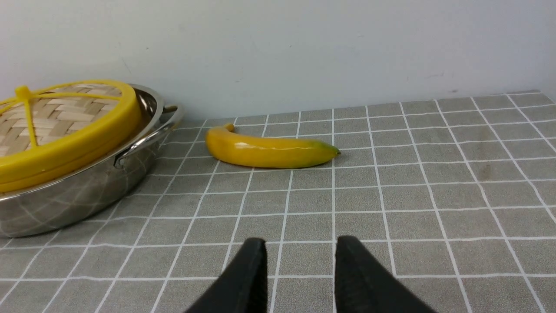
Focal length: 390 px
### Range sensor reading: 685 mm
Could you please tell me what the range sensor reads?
685 mm

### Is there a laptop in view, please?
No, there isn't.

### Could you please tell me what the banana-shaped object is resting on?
It is resting on the grey surface with grid lines.

### What's the z-distance of the spot at [81, 219] from the camera? Reply in plain English.
17.0 in.

### Determine the distance from the spot at [486, 183] to the spot at [331, 269]. Reply in plain English.
It's about 7.7 in.

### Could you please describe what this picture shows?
A yellow banana-shaped object and a metal pot with a yellow-rimmed, woven-looking round item in it sit on a grey surface with a grid of light lines, in front of a plain pale wall, with dark gripper fingertips at the bottom edge.

### Give me the depth of the pot seen at [77, 195]. Reply in plain English.
Close to 15.6 in.

